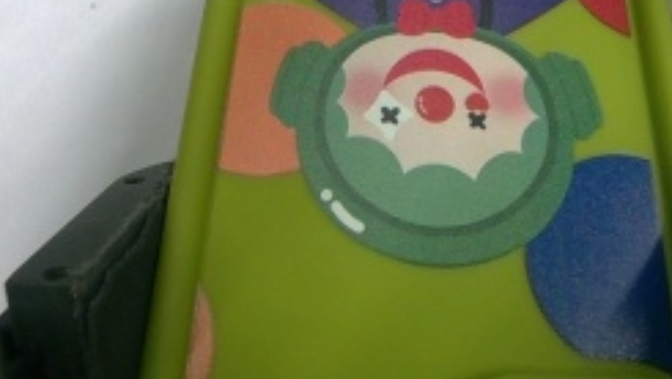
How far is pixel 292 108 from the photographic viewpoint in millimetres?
79

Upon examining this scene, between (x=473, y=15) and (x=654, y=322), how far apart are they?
46 millimetres

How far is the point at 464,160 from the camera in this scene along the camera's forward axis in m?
0.08

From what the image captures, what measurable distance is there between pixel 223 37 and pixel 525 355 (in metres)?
0.06

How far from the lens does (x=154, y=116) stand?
0.516ft

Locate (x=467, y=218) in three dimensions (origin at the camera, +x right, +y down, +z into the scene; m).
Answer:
(0.017, 0.004, 0.074)

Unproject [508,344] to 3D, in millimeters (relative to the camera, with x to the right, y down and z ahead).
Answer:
(20, 18, 70)

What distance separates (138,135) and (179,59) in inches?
0.94

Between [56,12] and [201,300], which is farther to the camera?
[56,12]

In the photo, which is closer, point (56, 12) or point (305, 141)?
point (305, 141)

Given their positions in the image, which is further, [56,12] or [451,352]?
[56,12]

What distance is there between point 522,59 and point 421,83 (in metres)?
0.01

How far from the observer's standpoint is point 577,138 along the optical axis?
7.7 centimetres

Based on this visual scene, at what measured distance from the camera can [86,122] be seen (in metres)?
0.16

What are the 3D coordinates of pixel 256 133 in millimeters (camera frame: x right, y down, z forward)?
(-10, -7, 78)

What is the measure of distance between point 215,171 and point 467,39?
3.8 cm

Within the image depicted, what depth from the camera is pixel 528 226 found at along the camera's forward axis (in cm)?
7.3

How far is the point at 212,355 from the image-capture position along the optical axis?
0.230 ft

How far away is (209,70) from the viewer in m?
0.08

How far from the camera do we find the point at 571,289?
0.234 feet
